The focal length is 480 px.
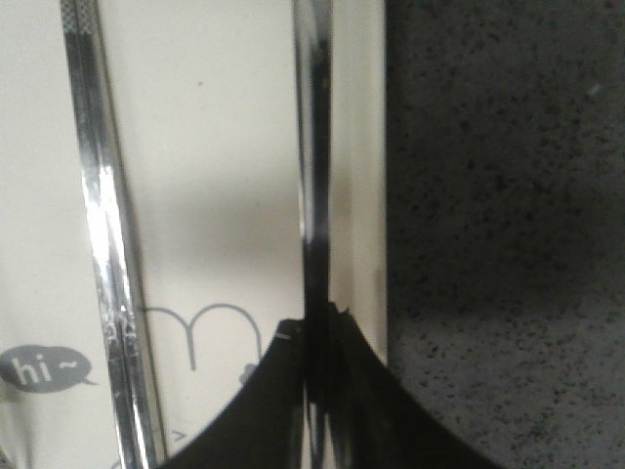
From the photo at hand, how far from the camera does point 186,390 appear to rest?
0.534 feet

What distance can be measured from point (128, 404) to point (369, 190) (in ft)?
0.356

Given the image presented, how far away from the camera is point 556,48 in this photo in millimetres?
134

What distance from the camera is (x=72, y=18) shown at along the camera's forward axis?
0.433ft

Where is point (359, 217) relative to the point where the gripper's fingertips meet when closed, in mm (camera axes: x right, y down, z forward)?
(12, -34, 25)

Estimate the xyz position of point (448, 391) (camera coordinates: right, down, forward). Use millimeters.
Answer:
(47, 56, 162)

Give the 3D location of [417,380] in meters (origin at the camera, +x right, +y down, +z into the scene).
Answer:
(0.036, 0.053, 0.161)

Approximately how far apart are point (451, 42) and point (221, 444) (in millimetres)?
117

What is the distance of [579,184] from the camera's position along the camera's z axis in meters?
0.143

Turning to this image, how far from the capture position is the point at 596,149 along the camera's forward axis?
0.141 meters

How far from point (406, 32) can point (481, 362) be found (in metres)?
0.106

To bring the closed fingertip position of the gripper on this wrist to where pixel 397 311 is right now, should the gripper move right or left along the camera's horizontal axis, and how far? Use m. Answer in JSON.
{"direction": "right", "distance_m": 0.026}

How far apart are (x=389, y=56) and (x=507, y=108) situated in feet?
0.121

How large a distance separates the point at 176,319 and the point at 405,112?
0.315 feet

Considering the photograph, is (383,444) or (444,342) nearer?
(383,444)

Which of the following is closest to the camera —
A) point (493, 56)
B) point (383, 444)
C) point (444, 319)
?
point (383, 444)

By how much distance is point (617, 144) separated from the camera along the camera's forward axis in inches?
5.52

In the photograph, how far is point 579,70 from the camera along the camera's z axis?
135 mm

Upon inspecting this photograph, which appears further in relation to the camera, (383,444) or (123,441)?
(123,441)

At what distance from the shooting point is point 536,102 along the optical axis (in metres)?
0.137

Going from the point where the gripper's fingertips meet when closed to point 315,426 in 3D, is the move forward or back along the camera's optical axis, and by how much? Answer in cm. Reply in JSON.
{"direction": "back", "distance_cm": 2.0}

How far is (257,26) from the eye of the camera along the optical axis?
0.133 m

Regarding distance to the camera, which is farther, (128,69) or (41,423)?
(41,423)

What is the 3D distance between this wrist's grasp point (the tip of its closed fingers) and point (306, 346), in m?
0.019

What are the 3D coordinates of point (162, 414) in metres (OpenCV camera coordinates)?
(-0.050, 0.065, 0.165)

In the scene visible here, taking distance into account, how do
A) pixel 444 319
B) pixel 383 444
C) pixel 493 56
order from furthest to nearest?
pixel 444 319 > pixel 493 56 > pixel 383 444
